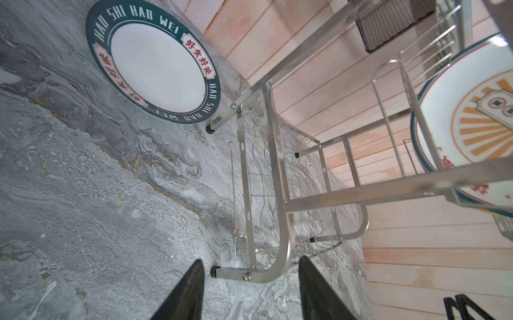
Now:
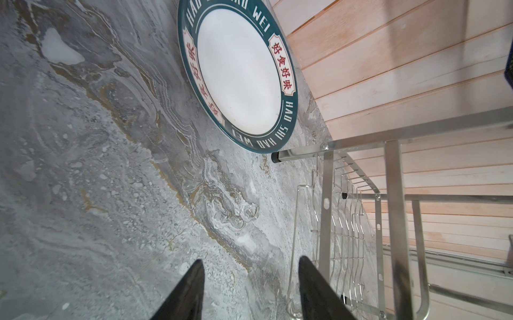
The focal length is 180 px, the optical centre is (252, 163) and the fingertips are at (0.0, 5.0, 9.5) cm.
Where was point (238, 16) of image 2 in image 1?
[147, 26]
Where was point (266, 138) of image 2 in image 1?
[193, 114]
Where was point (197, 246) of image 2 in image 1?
[145, 198]
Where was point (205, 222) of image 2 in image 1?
[149, 181]
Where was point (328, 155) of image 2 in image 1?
[239, 112]
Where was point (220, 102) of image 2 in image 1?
[141, 92]
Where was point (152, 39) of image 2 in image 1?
[73, 56]
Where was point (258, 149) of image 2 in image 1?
[184, 121]
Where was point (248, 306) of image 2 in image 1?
[204, 241]
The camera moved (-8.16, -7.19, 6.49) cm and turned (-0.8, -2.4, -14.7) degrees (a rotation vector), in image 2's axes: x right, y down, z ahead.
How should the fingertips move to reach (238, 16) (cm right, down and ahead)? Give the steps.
In image 1: (147, 26)
Lens distortion: small
With the camera's turn undone = (147, 26) rotated by (0.8, 2.4, 14.7) degrees = (193, 4)
Parallax in x = 193 - 238 = -45 px
Pixels from centre = 193 - 252 = -59 px
Depth = (focal length * move right - pixels from centre * move ahead) / parallax = (180 * (-8.16) - (-59) * 6.49) / (-45) = (-1468.8 - (-382.91)) / (-45) = -1085.89 / (-45) = 24.1 cm
Right of the camera: about -1.8 cm
Down from the camera: about -18.5 cm
Offset = (right, down, depth) - fingertips = (-1.8, -18.5, 24.1) - (0.0, 5.0, 9.5) = (-1.8, -23.5, 14.6) cm
Between the fingers? no
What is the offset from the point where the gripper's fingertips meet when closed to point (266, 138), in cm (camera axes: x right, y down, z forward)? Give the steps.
In image 1: (193, 114)
Lens distortion: small
With the camera's turn undone = (193, 114) rotated by (0.8, 2.4, 14.7) degrees = (215, 100)
Parallax in x = 215 - 266 = -51 px
Pixels from centre = 215 - 252 = -37 px
Depth = (focal length * move right - pixels from centre * move ahead) / parallax = (180 * (-8.16) - (-37) * 6.49) / (-51) = (-1468.8 - (-240.13)) / (-51) = -1228.67 / (-51) = 24.1 cm
Right of the camera: about 1.9 cm
Down from the camera: about -3.1 cm
Offset = (right, down, depth) - fingertips = (1.9, -3.1, 24.1) - (0.0, 5.0, 9.5) = (1.9, -8.1, 14.6) cm
Between the fingers? no
